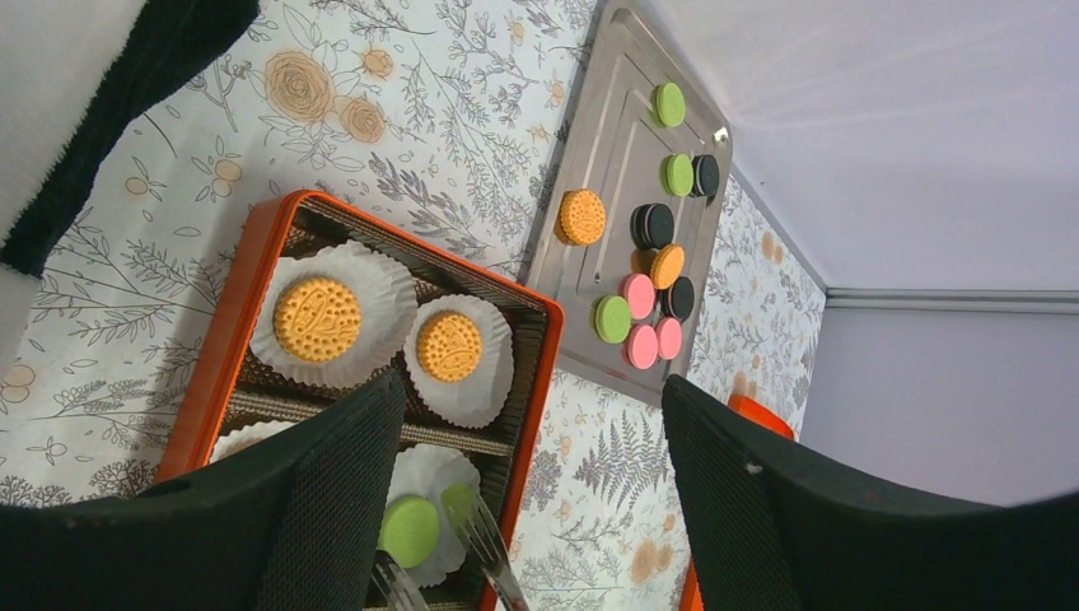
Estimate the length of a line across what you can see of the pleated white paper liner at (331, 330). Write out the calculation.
Actual span ~ 8.4 cm
Edge pixels: (312, 384), (362, 246)
Apparent span = sqrt((362 - 312)**2 + (384 - 246)**2) = 147 px
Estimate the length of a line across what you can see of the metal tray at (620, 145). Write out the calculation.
Actual span ~ 34.1 cm
Edge pixels: (593, 380), (673, 57)
Apparent span = sqrt((673 - 593)**2 + (380 - 57)**2) = 333 px
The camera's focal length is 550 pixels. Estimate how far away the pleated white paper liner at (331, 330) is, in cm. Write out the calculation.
Depth = focal length * actual span / apparent span = 550 * 8.4 / 147 = 31.4 cm
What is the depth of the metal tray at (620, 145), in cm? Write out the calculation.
Depth = focal length * actual span / apparent span = 550 * 34.1 / 333 = 56.3 cm
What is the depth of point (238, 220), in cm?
29.3
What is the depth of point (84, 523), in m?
0.045
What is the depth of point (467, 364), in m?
0.382
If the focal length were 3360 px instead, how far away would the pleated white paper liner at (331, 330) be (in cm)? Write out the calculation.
Depth = focal length * actual span / apparent span = 3360 * 8.4 / 147 = 192.0 cm
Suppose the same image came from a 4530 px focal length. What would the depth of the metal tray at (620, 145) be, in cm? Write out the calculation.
Depth = focal length * actual span / apparent span = 4530 * 34.1 / 333 = 463.9 cm
